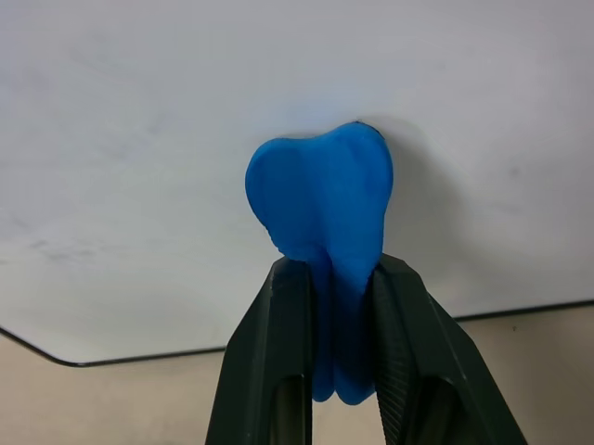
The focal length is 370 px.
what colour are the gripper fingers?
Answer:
Black
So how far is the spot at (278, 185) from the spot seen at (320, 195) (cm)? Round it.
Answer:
That's roughly 1 cm.
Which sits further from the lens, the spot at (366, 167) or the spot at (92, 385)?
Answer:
The spot at (92, 385) sits farther back.
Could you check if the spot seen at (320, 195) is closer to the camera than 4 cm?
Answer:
no
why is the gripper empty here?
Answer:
It isn't, it's holding a two-lobed object
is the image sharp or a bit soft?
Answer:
A bit soft and grainy
